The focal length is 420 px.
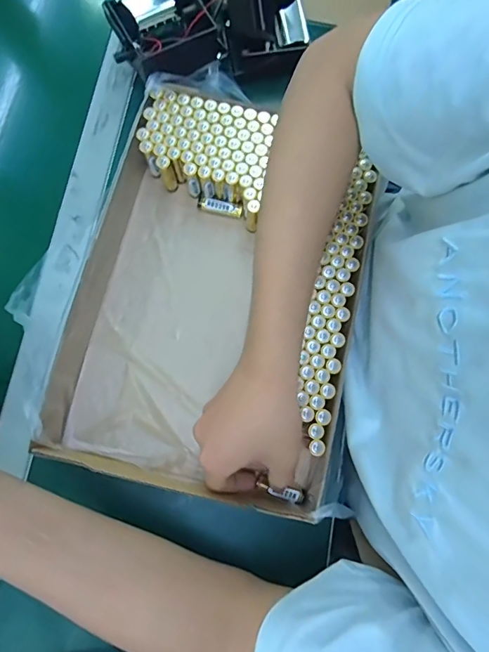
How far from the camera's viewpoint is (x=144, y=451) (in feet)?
1.329

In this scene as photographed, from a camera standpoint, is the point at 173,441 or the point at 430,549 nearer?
the point at 430,549

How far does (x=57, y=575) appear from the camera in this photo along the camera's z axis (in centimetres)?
29.9

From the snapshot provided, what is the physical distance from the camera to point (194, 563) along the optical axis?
0.355m

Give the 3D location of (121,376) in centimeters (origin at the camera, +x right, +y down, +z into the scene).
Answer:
(-12.3, 5.1, 42.3)

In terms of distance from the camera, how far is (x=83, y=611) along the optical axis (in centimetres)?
30.2

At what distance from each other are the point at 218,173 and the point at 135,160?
0.110 m

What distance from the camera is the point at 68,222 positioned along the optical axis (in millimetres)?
460

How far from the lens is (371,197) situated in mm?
420

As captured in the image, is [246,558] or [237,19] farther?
[237,19]

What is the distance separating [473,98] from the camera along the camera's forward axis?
0.233 meters

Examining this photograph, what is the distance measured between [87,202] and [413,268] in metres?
0.348

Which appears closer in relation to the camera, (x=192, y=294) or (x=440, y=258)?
(x=440, y=258)

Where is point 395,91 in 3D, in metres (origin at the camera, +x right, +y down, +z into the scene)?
(0.097, -0.151, 0.270)

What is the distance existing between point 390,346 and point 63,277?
33.1 cm

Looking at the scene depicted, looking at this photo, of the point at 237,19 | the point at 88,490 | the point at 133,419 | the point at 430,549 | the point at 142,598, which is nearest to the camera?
the point at 430,549

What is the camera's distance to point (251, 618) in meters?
0.325

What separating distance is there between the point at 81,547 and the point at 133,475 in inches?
2.59

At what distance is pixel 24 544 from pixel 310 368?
0.261 meters

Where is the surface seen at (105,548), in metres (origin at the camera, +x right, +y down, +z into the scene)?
(-0.108, 0.173, 0.326)

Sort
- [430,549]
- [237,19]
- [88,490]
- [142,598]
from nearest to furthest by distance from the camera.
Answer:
1. [430,549]
2. [142,598]
3. [88,490]
4. [237,19]

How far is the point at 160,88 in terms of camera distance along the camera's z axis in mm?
433
